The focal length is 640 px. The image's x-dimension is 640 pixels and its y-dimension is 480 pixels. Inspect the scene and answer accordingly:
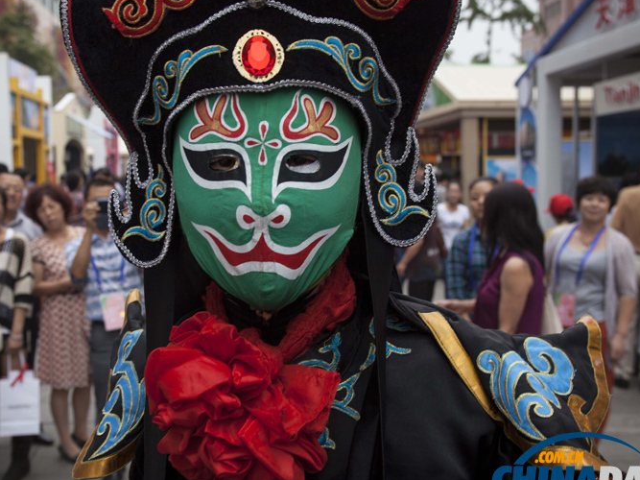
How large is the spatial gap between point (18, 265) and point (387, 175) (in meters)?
3.28

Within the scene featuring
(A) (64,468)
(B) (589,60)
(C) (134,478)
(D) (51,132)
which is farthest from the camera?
(D) (51,132)

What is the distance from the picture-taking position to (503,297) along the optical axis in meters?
3.46

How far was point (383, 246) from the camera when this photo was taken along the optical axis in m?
1.48

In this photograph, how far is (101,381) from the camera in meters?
3.93

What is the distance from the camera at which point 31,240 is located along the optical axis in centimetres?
465

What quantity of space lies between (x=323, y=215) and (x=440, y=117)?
14.7m

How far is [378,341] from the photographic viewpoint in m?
1.43

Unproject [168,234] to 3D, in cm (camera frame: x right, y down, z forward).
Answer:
(-36, -1, 149)

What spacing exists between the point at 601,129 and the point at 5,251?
7182 mm

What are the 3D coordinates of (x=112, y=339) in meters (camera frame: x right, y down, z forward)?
(-1.29, 0.62, 3.88)

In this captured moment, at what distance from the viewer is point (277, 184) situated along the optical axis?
1.31 metres

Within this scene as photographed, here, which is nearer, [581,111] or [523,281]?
[523,281]

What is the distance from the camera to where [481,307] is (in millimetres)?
3594

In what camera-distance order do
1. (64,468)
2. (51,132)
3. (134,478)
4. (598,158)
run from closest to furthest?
(134,478)
(64,468)
(598,158)
(51,132)

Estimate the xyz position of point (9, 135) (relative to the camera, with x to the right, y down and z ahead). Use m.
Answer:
(-8.55, -2.86, 16.95)

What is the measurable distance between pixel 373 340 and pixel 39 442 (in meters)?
3.96

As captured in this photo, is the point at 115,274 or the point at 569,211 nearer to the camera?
the point at 115,274

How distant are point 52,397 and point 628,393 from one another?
15.7 ft

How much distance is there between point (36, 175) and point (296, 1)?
21638 mm

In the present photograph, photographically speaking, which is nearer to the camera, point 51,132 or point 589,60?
point 589,60

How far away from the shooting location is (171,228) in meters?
1.50

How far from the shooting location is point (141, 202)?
1.54 meters
